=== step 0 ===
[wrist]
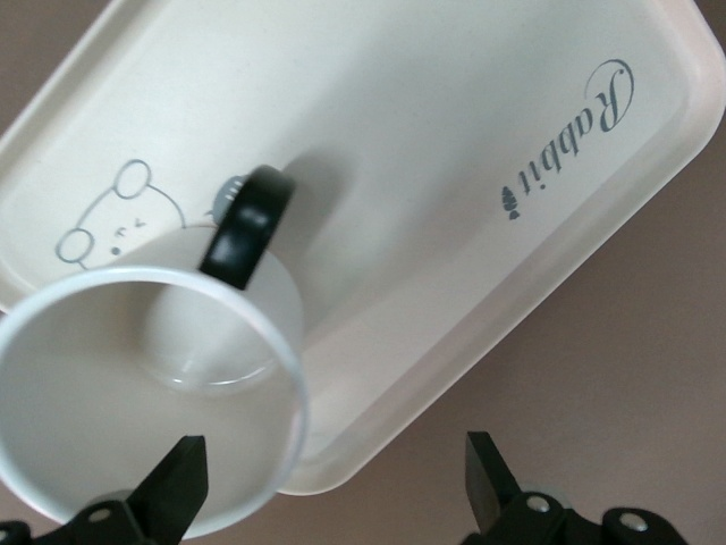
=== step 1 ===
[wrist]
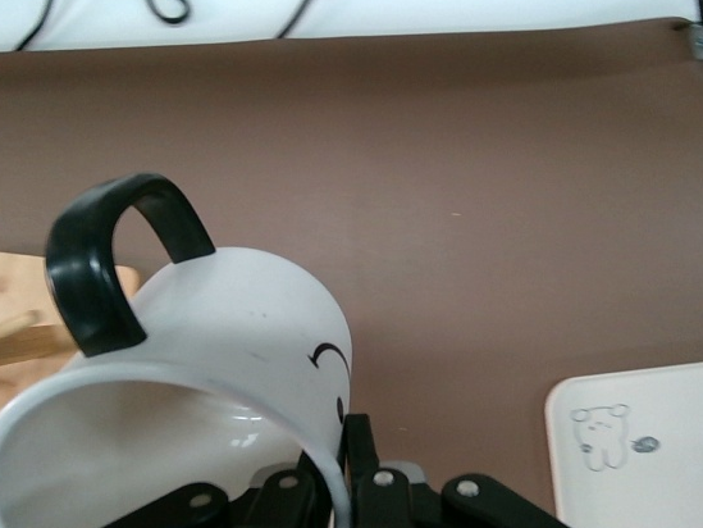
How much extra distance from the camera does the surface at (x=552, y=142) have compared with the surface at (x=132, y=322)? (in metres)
0.398 m.
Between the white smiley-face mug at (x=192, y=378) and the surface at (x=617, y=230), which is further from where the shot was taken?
The surface at (x=617, y=230).
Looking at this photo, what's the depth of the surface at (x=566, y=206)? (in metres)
0.507 m.
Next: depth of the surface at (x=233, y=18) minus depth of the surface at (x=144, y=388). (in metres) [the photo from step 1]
0.350 m.
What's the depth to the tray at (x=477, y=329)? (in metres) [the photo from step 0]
0.231 m.
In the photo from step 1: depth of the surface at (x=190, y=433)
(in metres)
0.179 m.
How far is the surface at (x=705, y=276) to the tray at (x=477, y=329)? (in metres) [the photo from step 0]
0.132 m.
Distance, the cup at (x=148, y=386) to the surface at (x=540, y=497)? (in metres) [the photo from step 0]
0.169 m.
